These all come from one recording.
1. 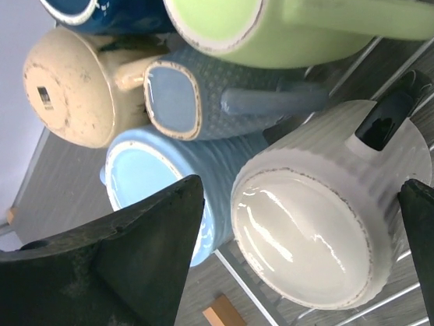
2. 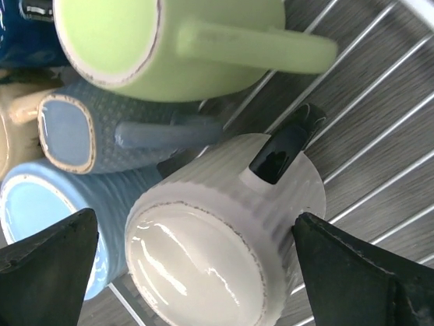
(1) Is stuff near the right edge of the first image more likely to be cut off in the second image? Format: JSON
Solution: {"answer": "no"}
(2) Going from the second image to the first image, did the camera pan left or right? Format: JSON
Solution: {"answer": "left"}
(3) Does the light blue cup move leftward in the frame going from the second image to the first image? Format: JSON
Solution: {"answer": "no"}
